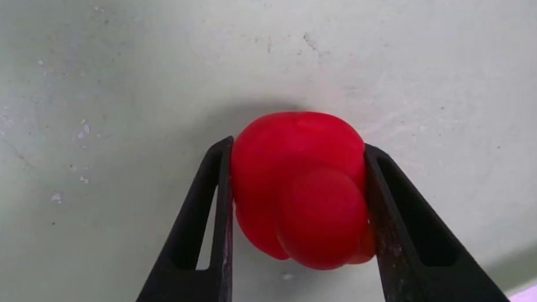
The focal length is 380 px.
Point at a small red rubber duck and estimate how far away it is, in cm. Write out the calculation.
Location: (298, 149)
Opposite edges: (293, 112), (308, 266)
Span in pixels = sqrt((308 - 293)**2 + (266 - 112)**2) = 155 px
Real span ~ 5.2 cm
Distance from the camera = focal length * real span / span in pixels = 380 * 5.2 / 155 = 12.7 cm
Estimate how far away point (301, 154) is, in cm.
12.5
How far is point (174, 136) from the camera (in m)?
0.134
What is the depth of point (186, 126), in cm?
13.4
